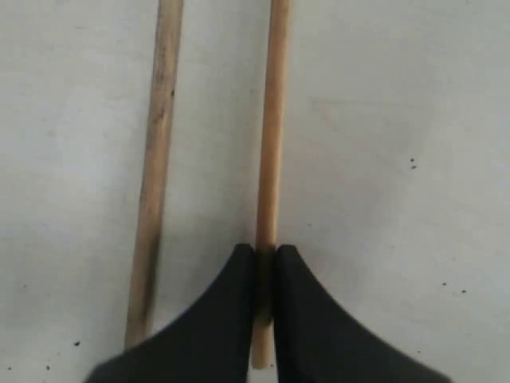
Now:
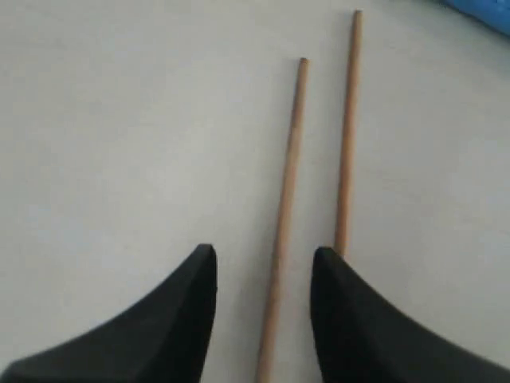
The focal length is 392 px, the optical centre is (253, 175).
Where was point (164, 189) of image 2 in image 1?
out of view
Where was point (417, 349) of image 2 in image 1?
on the gripper
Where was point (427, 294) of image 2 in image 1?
[426, 102]
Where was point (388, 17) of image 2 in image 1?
out of view
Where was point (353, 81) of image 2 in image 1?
out of view
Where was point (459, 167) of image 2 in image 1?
out of view
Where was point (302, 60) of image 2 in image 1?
out of view
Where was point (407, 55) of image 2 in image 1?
out of view
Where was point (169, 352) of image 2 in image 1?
on the gripper
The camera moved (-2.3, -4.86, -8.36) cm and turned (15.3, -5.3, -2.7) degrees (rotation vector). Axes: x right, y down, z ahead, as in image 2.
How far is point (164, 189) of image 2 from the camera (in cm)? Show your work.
In image 1: out of view, so can't triangulate
Estimated depth ≈ 21.2 cm
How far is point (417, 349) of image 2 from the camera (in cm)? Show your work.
In image 1: it moves with the camera, so can't triangulate
Estimated depth ≈ 6.7 cm
